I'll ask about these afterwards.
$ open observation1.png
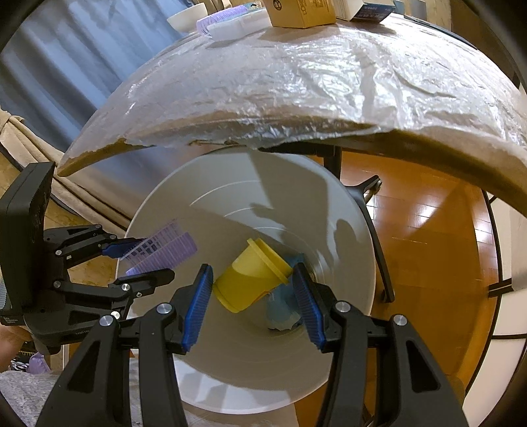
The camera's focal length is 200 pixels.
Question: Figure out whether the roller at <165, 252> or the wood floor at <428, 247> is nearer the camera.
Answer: The roller is in front.

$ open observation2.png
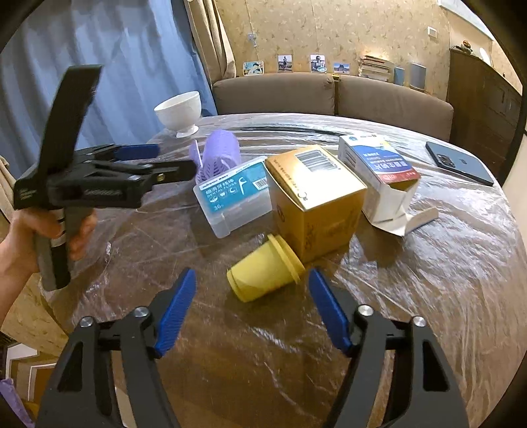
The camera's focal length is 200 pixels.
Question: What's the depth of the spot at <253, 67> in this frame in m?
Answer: That's 1.306 metres.

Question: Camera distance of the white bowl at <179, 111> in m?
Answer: About 0.272 metres.

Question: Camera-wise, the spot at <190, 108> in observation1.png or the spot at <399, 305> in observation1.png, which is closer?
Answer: That would be the spot at <190, 108> in observation1.png.

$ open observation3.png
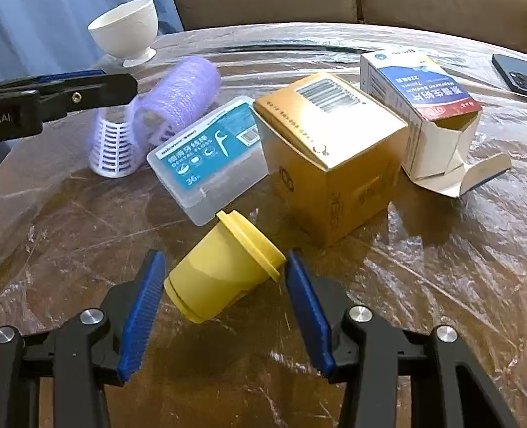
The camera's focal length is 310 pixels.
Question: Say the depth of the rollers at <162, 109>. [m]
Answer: 0.181 metres from the camera.

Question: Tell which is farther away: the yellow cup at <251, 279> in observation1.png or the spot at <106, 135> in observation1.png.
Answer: The spot at <106, 135> in observation1.png sits farther back.

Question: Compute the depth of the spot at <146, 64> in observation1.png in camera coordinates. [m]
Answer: The depth is 0.258 metres.

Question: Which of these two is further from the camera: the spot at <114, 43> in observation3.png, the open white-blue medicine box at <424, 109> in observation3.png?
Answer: the spot at <114, 43> in observation3.png

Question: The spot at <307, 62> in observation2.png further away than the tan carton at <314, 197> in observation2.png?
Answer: Yes

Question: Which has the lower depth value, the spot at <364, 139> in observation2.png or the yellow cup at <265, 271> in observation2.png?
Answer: That would be the yellow cup at <265, 271> in observation2.png.

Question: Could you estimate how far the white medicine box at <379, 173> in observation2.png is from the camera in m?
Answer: 0.125 metres or so.

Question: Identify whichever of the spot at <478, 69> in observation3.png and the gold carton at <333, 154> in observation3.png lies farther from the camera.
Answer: I think the spot at <478, 69> in observation3.png.

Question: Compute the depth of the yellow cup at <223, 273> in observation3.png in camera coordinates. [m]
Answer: 0.108 metres.

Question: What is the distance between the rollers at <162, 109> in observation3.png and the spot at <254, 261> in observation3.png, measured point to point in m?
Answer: Around 0.127 metres, point to point.

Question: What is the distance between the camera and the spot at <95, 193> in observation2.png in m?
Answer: Around 0.094 metres.

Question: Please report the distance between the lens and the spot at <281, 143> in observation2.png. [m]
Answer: The spot at <281, 143> in observation2.png sits about 0.251 metres away.

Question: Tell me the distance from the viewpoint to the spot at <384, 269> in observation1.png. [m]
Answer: 0.745 metres.

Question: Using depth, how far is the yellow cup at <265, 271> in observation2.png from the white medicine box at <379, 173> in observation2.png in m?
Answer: 0.107 metres

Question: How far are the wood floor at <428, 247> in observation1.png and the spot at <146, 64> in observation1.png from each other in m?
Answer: Around 1.382 metres.

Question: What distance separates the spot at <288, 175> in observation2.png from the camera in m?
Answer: The depth is 0.119 metres.

